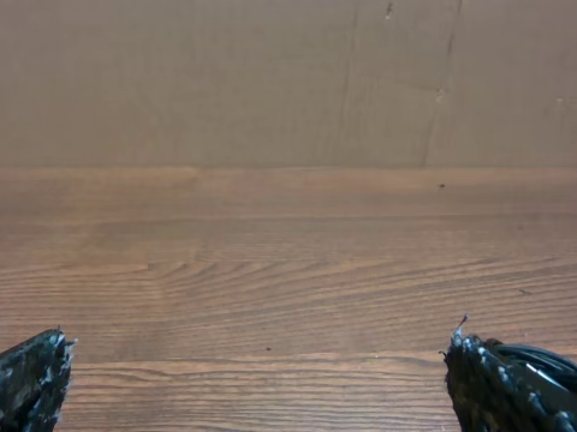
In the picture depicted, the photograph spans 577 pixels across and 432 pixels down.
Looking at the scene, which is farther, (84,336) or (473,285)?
(473,285)

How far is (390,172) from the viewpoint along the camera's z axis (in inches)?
24.77

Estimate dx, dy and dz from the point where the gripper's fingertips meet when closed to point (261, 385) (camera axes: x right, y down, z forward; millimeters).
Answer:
(-13, 88, 183)

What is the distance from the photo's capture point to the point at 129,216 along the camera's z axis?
0.470 m

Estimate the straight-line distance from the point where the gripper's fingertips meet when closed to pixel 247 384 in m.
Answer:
0.205

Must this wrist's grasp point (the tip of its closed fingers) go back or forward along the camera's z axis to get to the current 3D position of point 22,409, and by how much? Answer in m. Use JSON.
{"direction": "back", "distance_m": 0.019}

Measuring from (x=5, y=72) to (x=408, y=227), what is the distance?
582 millimetres

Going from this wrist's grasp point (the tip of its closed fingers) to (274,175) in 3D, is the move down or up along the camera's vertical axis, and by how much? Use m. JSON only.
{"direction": "up", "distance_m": 0.095}

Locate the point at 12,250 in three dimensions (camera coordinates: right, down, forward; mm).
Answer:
(-294, 37, 396)

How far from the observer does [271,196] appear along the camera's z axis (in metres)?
0.534

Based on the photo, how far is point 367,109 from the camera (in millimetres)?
602

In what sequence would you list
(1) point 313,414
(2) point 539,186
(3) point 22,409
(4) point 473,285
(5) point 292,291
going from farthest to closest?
1. (2) point 539,186
2. (4) point 473,285
3. (5) point 292,291
4. (1) point 313,414
5. (3) point 22,409

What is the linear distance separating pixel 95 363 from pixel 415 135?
1.786 ft

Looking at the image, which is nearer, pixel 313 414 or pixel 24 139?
pixel 313 414

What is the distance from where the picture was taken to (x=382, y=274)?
399 millimetres

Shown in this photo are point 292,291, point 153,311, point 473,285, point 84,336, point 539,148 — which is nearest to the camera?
point 84,336

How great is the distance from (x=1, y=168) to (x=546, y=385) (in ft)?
2.310

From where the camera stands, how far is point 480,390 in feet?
0.281

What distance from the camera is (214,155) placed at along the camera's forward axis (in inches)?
23.93

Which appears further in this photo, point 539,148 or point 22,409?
point 539,148

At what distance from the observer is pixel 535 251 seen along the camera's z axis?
17.73 inches

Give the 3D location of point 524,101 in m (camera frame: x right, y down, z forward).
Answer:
(0.365, -0.178, 0.624)

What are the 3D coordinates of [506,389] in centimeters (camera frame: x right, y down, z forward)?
(4.2, 3.3, 7.7)

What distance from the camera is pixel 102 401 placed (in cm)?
25.8

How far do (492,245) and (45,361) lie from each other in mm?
471

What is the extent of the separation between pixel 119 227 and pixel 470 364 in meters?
0.430

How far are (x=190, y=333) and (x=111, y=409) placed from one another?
0.081 metres
